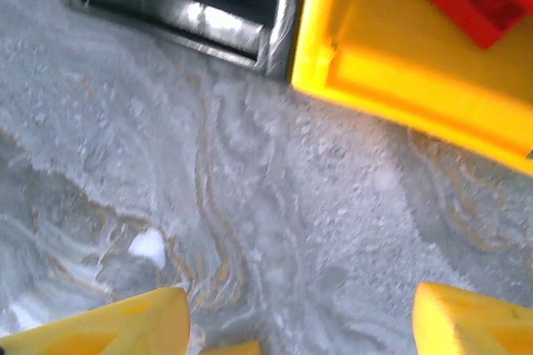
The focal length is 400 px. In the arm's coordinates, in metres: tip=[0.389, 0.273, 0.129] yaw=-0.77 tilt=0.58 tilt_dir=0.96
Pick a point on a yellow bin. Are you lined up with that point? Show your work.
Yellow bin: pixel (427, 88)
Where the gripper would land: (322, 253)
Offset right in the picture: about 0.046 m
Offset up in the picture: about 0.069 m
Picture right, in the arm's axes = (cos(yaw), sin(yaw)) = (cos(-0.77), sin(-0.77)) = (0.718, -0.696)
Picture up, in the arm's axes = (-sin(yaw), cos(yaw)) = (0.696, 0.718)
Move = offset right * picture right + offset up * picture up = 0.046 * (0.718, -0.696) + 0.069 * (0.696, 0.718) = (0.081, 0.018) m
New position = tip + move = (0.389, 0.273) + (0.081, 0.018) = (0.470, 0.291) m
Distance to move = sqrt(0.081^2 + 0.018^2) = 0.083 m
Lined up (within 0.02 m)? 0.083 >= 0.02, so no
